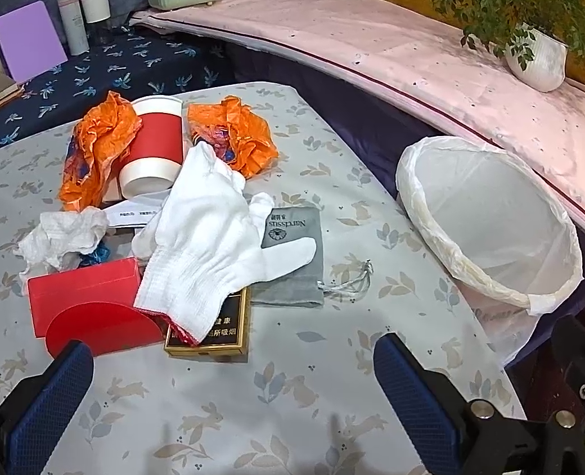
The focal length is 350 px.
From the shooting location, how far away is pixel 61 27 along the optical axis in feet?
2.187

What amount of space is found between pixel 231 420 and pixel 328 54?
539 millimetres

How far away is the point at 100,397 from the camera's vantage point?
19.3cm

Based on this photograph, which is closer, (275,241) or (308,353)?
(308,353)

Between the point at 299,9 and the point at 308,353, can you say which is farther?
the point at 299,9

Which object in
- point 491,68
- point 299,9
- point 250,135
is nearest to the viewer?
point 250,135

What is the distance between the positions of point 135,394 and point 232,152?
0.872 feet

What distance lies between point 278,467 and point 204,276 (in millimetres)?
135

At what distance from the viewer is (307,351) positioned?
0.769 ft

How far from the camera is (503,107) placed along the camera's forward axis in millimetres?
478

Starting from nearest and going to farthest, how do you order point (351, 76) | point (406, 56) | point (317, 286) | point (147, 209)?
point (317, 286), point (147, 209), point (351, 76), point (406, 56)

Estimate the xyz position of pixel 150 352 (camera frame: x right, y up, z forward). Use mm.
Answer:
(-98, -82, 221)

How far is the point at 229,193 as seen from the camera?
24.1 cm

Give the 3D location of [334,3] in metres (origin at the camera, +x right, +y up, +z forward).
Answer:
(0.162, 0.709, 0.881)

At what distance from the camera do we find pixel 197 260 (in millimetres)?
221

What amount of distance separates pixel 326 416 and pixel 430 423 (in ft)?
0.481

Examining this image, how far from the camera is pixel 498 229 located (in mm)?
456

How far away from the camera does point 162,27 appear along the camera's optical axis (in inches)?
29.08

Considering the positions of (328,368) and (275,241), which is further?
(275,241)

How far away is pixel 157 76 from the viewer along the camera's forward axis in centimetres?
66.5

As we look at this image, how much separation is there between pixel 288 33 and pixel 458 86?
0.319 m

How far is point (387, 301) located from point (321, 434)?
115 mm

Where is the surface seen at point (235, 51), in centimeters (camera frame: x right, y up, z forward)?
(-12.6, 46.7, 77.4)
